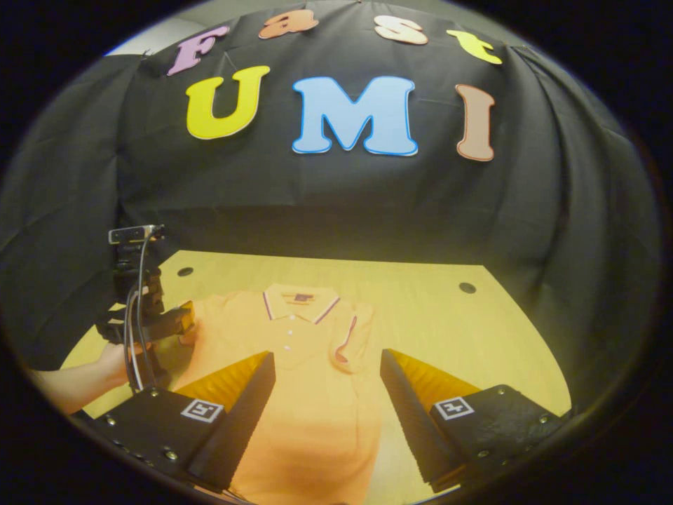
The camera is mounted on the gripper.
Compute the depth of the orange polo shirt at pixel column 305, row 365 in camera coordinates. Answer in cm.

Around 32.7 cm.

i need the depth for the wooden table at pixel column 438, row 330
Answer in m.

Around 0.408 m.

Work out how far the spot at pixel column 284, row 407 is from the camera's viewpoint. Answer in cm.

Around 24.5 cm.

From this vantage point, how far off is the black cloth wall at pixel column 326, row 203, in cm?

Around 63.2 cm.

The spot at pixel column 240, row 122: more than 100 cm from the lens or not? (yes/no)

No.

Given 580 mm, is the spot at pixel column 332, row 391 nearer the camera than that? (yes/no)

Yes.

